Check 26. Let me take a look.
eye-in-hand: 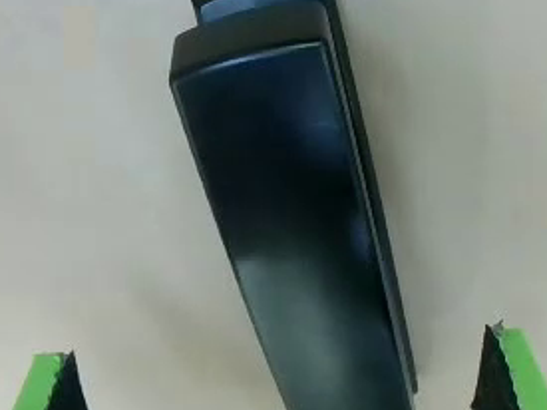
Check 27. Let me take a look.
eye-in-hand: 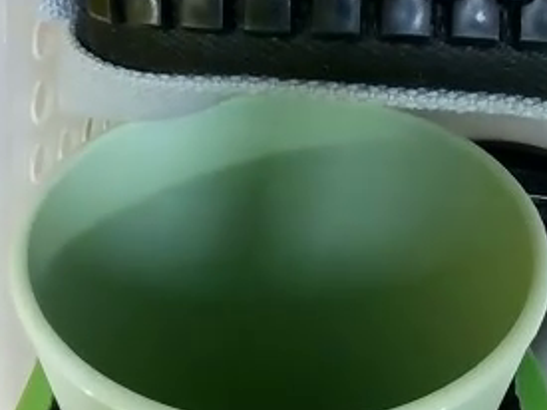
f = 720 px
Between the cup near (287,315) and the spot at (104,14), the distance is 8.0 centimetres.
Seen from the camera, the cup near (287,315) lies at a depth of 15.4 centimetres.
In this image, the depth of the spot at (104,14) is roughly 9.8 centimetres.
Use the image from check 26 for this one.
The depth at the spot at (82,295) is 20.4 centimetres.
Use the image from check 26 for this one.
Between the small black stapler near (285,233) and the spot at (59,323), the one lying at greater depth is the spot at (59,323).
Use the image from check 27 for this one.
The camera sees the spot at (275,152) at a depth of 13.4 centimetres.
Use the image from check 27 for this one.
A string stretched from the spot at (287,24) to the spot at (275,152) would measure 4.9 centimetres.
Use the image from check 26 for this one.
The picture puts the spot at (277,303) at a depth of 14.0 centimetres.
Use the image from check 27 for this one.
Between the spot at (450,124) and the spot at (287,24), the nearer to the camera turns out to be the spot at (287,24).
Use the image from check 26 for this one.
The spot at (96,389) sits 21.6 centimetres from the camera.
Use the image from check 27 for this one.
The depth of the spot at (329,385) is 16.1 centimetres.
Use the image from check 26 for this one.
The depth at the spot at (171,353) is 21.0 centimetres.
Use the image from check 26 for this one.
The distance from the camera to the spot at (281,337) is 14.5 centimetres.
